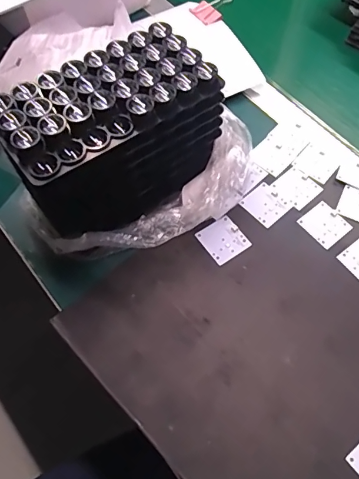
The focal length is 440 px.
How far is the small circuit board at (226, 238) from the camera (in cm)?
48.6
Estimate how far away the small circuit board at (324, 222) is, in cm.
50.1
